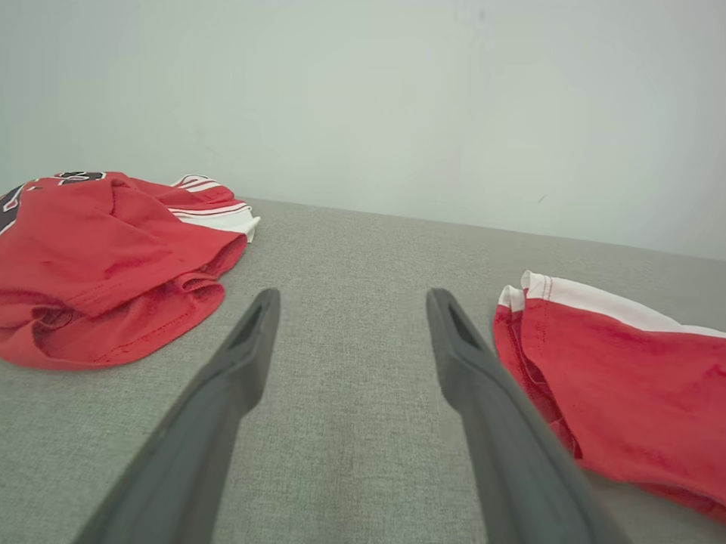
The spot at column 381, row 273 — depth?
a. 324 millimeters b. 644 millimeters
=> a
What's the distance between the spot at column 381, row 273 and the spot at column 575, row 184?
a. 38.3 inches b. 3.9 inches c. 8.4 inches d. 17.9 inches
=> d
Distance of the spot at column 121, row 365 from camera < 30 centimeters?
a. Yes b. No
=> a
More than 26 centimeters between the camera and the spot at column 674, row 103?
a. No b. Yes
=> b
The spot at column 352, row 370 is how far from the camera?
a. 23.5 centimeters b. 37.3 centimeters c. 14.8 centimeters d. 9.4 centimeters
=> a
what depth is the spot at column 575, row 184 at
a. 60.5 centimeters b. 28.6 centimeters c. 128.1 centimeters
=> a
